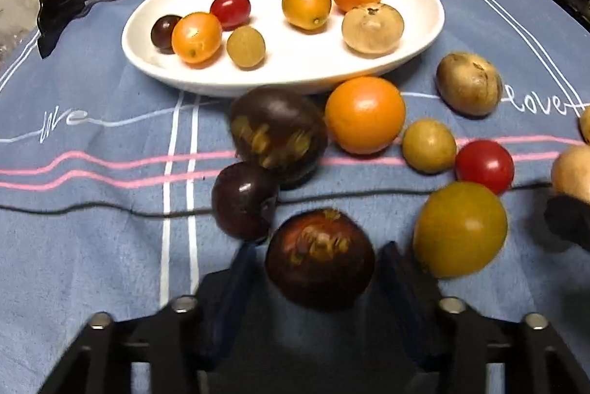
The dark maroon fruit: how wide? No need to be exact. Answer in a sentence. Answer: The breadth of the dark maroon fruit is about 40 millimetres.
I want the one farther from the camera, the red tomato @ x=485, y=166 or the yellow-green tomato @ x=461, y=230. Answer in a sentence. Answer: Depth comparison of the red tomato @ x=485, y=166 and the yellow-green tomato @ x=461, y=230: the farther is the red tomato.
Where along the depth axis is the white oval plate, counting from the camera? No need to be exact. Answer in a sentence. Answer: The estimated depth of the white oval plate from the camera is 152 millimetres.
